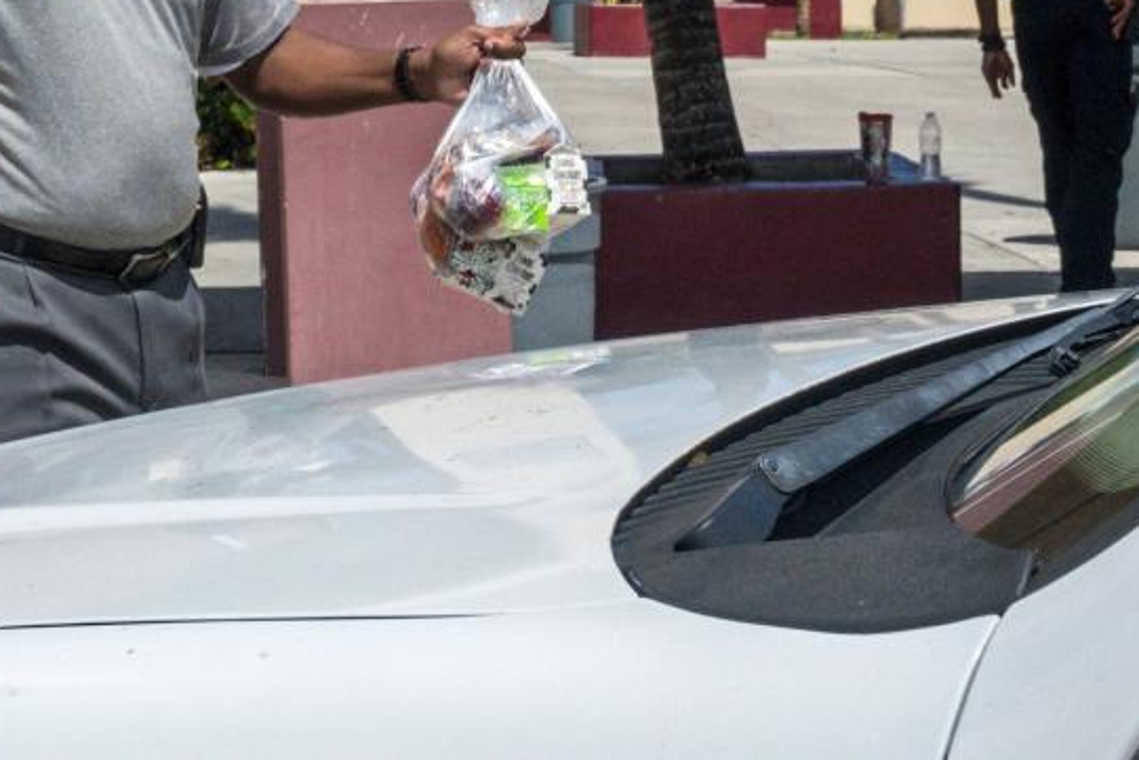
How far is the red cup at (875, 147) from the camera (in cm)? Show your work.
Opposite edges: (875, 111), (875, 182)
Actual size ≈ 23.2 cm
Size in the image = 182 - 111 = 71 px
Focal length ≈ 2590 px
Distance = focal length * actual size / size in the image = 2590 * 23.2 / 71 = 846.3 cm
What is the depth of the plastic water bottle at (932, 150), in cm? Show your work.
Opposite edges: (930, 111), (931, 181)
Actual size ≈ 23.4 cm
Size in the image = sqrt((931 - 930)^2 + (181 - 111)^2) = 70 px
Distance = focal length * actual size / size in the image = 2590 * 23.4 / 70 = 865.8 cm
